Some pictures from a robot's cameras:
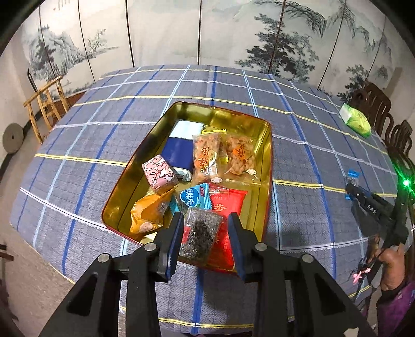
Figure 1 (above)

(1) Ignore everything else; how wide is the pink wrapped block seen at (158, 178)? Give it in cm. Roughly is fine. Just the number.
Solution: 3
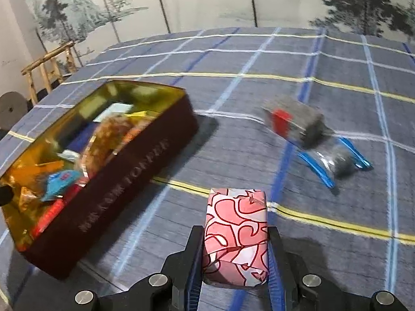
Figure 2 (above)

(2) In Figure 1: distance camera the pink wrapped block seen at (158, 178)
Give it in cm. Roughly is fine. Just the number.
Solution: 18
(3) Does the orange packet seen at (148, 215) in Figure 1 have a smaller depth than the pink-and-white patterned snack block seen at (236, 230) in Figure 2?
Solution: No.
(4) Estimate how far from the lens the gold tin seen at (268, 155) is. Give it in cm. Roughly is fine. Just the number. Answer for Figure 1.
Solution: 21
